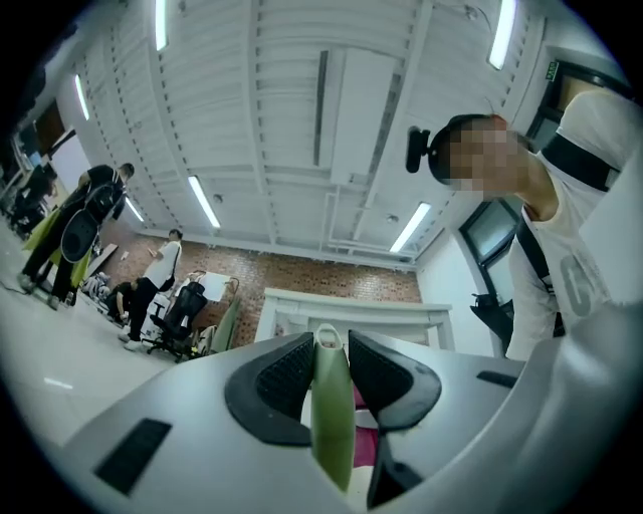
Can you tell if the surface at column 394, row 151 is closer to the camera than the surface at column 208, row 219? Yes
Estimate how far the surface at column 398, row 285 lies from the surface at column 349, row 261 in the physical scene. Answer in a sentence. Taking depth into account, the surface at column 349, row 261 and the surface at column 398, row 285 are 1.25 metres apart.
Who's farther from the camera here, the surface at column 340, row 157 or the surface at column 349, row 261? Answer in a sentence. Between the surface at column 340, row 157 and the surface at column 349, row 261, the object deeper in the scene is the surface at column 349, row 261.
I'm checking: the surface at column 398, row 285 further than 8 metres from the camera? No
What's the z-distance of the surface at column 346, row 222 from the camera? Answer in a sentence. From the lens, the surface at column 346, row 222 is about 3.02 metres away.
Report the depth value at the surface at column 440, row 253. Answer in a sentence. The camera depth at the surface at column 440, row 253 is 2.71 metres.
